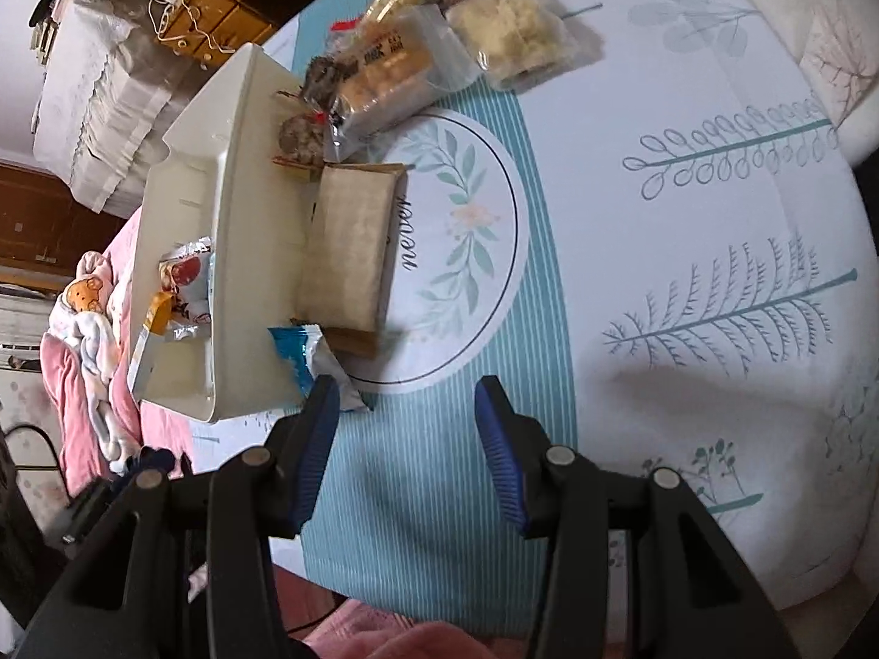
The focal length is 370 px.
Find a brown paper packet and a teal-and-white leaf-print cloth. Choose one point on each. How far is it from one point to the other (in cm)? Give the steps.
Brown paper packet: at (353, 246), depth ≈ 24.5 cm
Teal-and-white leaf-print cloth: at (710, 173), depth ≈ 14.1 cm
Gap in the image plane ≈ 19.7 cm
Depth gap = 24.5 - 14.1 = 10.4 cm
Total distance = √(gap in the image plane² + depth gap²) = √(19.7² + 10.4²) = 22.3 cm
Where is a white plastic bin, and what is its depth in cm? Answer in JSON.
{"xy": [238, 210], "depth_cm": 23.4}
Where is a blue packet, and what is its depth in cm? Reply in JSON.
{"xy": [308, 359], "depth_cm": 22.0}
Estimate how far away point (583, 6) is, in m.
0.186
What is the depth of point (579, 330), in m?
0.177
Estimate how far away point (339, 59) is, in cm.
24.3
